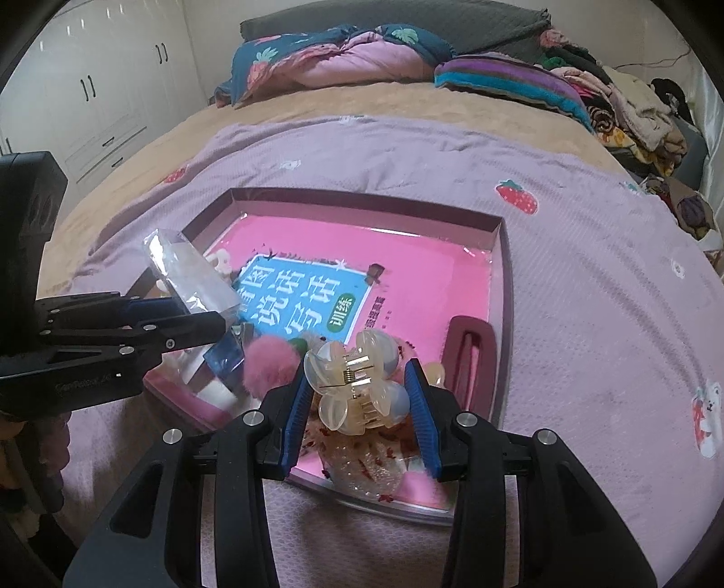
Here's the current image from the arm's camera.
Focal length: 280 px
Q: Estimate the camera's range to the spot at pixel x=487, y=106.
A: That's 60.1 cm.
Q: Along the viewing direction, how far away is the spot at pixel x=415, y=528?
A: Depth: 10.9 cm.
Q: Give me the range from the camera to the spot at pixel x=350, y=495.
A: I'd say 10.1 cm.
